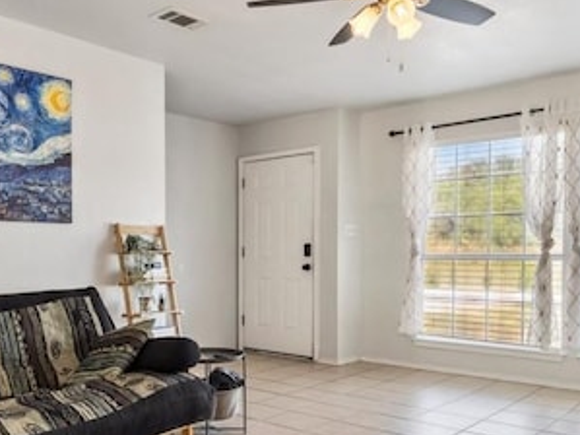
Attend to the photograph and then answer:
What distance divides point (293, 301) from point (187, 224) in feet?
4.28

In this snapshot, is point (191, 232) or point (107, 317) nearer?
point (107, 317)

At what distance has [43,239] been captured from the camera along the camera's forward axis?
348 centimetres

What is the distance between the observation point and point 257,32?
3.72 m

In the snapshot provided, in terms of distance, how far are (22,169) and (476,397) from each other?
352cm

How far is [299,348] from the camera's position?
19.6ft

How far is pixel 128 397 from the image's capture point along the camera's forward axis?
8.68ft

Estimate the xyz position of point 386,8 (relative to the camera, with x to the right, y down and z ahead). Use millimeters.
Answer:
(390, -881, 2748)

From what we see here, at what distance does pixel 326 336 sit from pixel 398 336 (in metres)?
0.65

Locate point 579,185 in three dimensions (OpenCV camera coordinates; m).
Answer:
(2.08, -0.22, 4.89)

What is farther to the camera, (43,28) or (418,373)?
(418,373)

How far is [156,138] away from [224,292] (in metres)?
2.42

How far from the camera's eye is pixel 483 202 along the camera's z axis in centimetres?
542

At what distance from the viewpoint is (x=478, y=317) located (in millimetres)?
5405

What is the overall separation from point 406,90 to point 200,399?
3367mm

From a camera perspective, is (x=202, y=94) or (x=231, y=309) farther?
(x=231, y=309)

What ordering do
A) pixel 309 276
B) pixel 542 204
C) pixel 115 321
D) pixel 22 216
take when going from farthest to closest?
1. pixel 309 276
2. pixel 542 204
3. pixel 115 321
4. pixel 22 216

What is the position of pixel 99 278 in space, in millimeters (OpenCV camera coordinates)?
(-1264, 405, 3835)

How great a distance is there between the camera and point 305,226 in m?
6.00

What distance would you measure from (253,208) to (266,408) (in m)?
2.70

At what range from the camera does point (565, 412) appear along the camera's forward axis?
13.9 feet

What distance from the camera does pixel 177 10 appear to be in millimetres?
3347

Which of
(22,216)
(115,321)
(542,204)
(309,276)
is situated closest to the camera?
(22,216)
